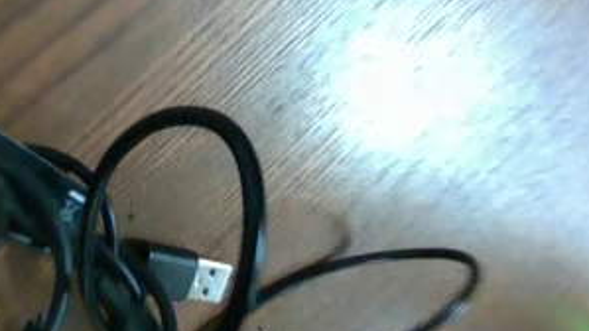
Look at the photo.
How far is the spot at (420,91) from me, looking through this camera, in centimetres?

I'd estimate 22 centimetres.

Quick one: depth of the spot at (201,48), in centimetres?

The depth is 18 centimetres.

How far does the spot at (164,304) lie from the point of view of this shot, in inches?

Estimated at 7 inches.

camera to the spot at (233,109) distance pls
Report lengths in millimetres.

Roughly 187 millimetres from the viewpoint.

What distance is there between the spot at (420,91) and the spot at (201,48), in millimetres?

Just about 83 millimetres.

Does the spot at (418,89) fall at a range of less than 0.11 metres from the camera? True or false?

false

